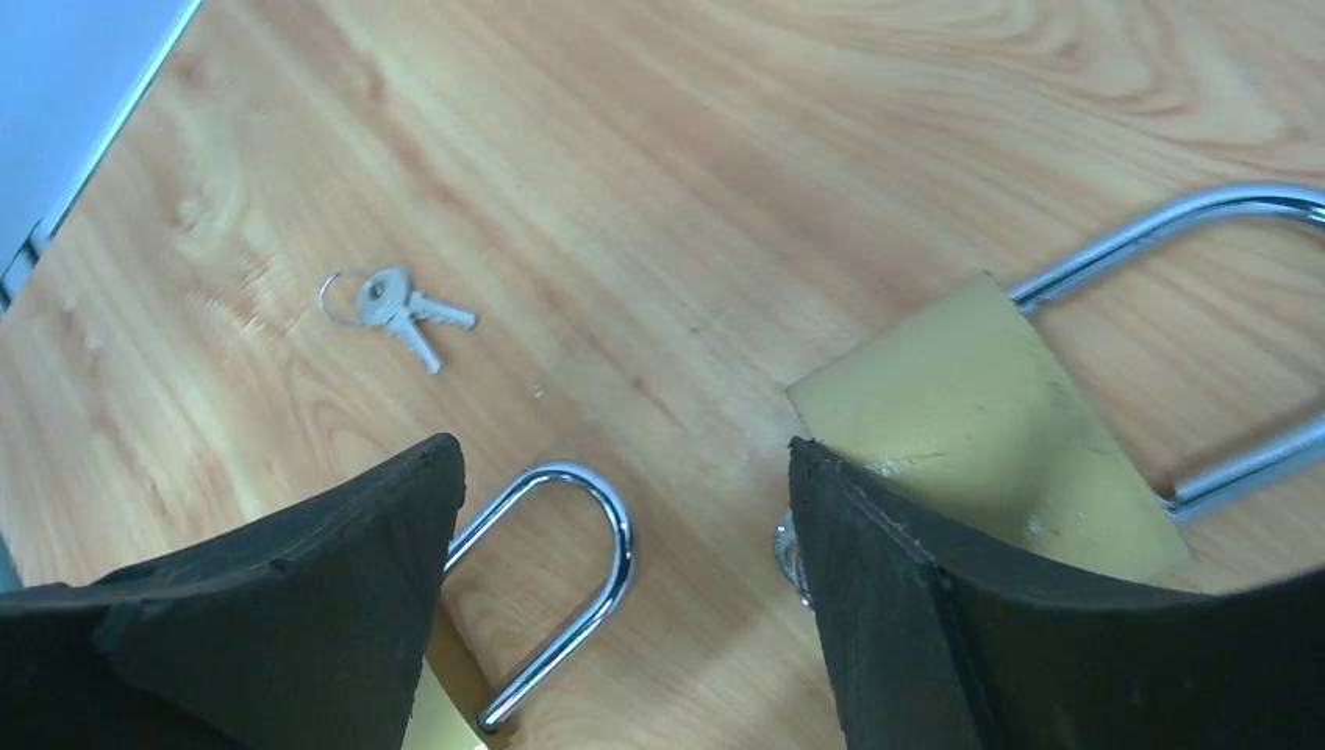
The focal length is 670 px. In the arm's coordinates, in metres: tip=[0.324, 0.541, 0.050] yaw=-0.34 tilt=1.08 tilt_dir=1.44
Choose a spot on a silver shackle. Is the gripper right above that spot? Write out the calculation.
Silver shackle: pixel (563, 472)
Where the gripper would land: (674, 456)
Offset right in the picture: about -0.032 m
Offset up in the picture: about -0.004 m
Picture right, in the arm's axes = (cos(yaw), sin(yaw)) = (cos(-0.34), sin(-0.34)) = (0.943, -0.333)
Picture up, in the arm's axes = (-sin(yaw), cos(yaw)) = (0.333, 0.943)
Move = offset right * picture right + offset up * picture up = -0.032 * (0.943, -0.333) + (-0.004) * (0.333, 0.943) = (-0.032, 0.007) m
New position = tip + move = (0.324, 0.541) + (-0.032, 0.007) = (0.292, 0.548) m
Length of the move = sqrt((-0.032)^2 + 0.007^2) = 0.033 m
Lined up (within 0.02 m)? 0.033 >= 0.02, so no
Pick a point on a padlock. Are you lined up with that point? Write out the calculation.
Padlock: pixel (457, 719)
Where the gripper would land: (674, 456)
Offset right in the picture: about -0.058 m
Offset up in the picture: about -0.068 m
Picture right, in the arm's axes = (cos(yaw), sin(yaw)) = (cos(-0.34), sin(-0.34)) = (0.943, -0.333)
Picture up, in the arm's axes = (-sin(yaw), cos(yaw)) = (0.333, 0.943)
Move = offset right * picture right + offset up * picture up = -0.058 * (0.943, -0.333) + (-0.068) * (0.333, 0.943) = (-0.077, -0.045) m
New position = tip + move = (0.324, 0.541) + (-0.077, -0.045) = (0.247, 0.496) m
Length of the move = sqrt((-0.077)^2 + (-0.045)^2) = 0.089 m
Lined up (within 0.02 m)? 0.089 >= 0.02, so no
